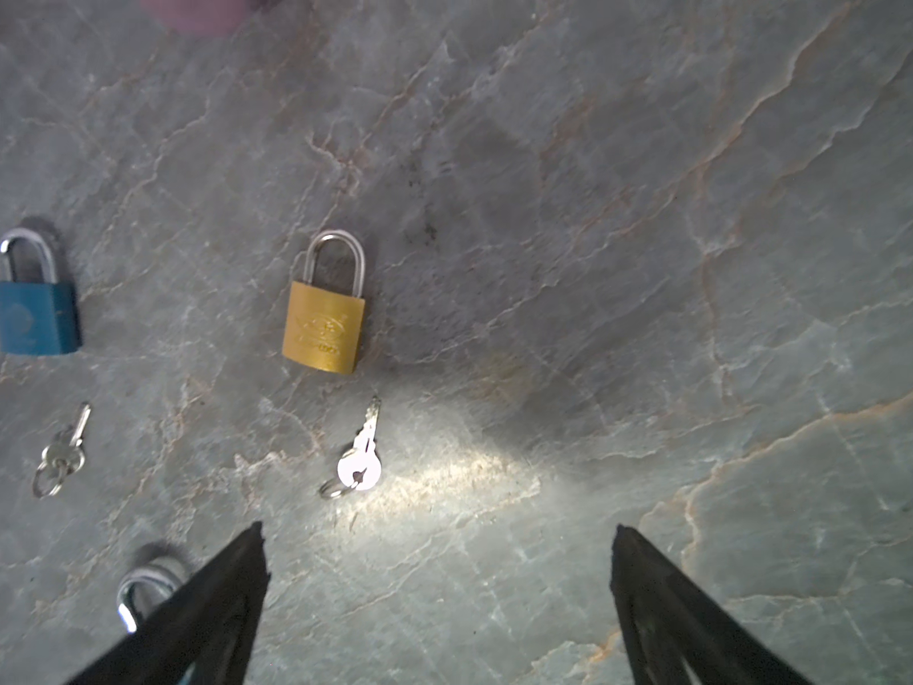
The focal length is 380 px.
Q: Given the location of the brass padlock at <324, 315>, what camera-frame translation (left/right, up/down, forward/back) would bring the key at <358, 464> to it?
A: left: 0.7 centimeters; up: 5.1 centimeters; back: 1.9 centimeters
B: left: 0.7 centimeters; down: 5.1 centimeters; back: 1.9 centimeters
A: A
Q: Compared to the key, does the blue padlock at <35, 307> lie to the left or the right in this wrist-camera image?
A: left
B: right
A: A
Q: With the key as the fixed target, is the blue padlock at <35, 307> moved down or up in the image?
A: down
B: up
A: A
